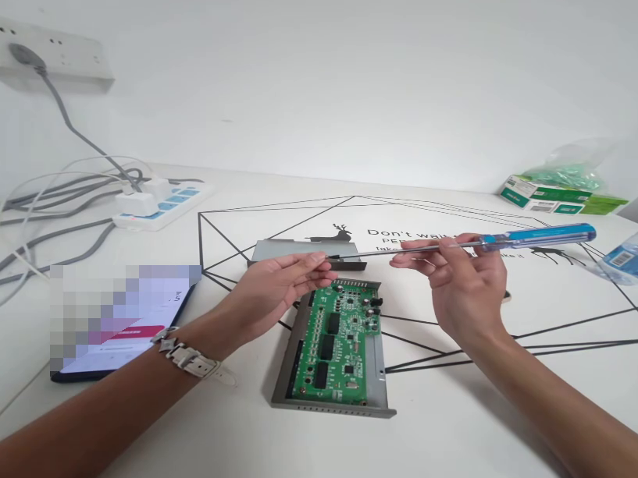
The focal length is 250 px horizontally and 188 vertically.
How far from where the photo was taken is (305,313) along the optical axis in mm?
295

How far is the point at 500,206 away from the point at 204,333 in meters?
0.83

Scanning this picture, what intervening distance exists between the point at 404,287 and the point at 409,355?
11.9 centimetres

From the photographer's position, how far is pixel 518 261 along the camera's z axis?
459mm

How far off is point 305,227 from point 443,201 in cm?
46.1

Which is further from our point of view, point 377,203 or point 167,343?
point 377,203

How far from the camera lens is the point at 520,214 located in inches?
26.39

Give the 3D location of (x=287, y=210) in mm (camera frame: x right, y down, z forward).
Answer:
(-67, -86, 556)

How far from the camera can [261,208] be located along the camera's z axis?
1.812 feet

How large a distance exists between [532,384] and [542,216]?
0.73 meters

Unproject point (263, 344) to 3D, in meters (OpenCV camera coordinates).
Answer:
(-0.058, 0.149, 0.282)

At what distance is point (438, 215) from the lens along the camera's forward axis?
61.1cm

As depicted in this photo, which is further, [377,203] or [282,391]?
[377,203]

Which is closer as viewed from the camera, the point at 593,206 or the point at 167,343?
the point at 167,343

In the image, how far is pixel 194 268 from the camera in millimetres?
361

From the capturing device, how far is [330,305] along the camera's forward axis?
1.068 ft

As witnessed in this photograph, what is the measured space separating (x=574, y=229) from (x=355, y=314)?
0.825ft

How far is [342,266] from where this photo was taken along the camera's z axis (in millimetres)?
385

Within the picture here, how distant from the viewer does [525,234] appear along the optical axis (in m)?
0.20

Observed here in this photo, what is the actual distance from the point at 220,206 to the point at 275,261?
31.8 cm

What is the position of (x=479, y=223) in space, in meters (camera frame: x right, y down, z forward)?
(0.409, -0.052, 0.595)
